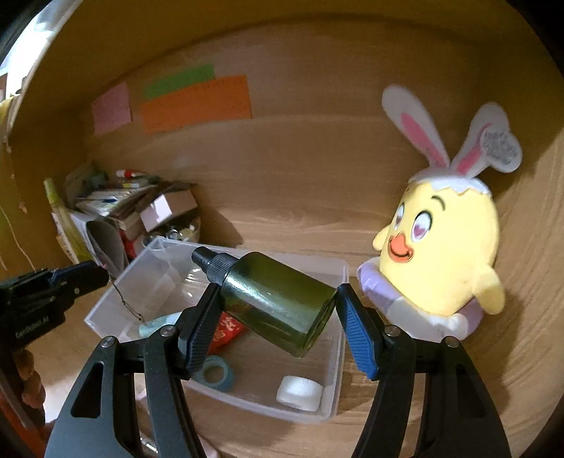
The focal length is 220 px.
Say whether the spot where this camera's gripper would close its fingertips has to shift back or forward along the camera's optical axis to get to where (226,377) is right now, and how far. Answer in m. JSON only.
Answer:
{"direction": "forward", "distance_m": 0.048}

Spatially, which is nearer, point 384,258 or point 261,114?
point 384,258

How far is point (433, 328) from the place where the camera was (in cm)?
13.9

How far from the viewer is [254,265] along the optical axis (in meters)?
0.117

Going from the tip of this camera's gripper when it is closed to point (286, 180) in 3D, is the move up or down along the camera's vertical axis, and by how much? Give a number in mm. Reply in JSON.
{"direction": "up", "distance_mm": 112}

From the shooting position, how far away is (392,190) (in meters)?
0.267

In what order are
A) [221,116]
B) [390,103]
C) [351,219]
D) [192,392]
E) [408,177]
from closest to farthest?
[192,392], [390,103], [408,177], [221,116], [351,219]

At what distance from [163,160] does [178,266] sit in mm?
189

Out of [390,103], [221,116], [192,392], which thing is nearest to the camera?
[192,392]

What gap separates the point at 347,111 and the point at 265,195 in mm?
170

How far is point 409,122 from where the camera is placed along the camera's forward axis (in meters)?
0.189

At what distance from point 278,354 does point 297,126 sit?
0.276m

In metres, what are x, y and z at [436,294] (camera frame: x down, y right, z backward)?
(0.053, 0.141, -0.150)

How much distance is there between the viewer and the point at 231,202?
0.348 m

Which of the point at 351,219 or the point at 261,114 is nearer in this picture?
the point at 261,114

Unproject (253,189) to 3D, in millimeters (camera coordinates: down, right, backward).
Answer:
(-68, -37, -325)

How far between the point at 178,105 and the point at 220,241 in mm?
253

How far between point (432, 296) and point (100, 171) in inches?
25.40

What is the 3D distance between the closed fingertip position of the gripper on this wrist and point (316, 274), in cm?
12.0

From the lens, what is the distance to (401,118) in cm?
19.4

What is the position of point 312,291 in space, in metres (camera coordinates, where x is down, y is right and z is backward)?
(0.028, 0.017, -0.103)

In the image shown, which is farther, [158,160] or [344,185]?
[158,160]

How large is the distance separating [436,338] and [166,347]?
0.198 metres

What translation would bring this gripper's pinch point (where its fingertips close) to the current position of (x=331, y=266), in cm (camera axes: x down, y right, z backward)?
(-0.2, 5.7, -10.0)

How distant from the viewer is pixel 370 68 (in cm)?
18.6

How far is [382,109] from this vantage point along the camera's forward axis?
8.33 inches

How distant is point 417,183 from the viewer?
0.598 feet
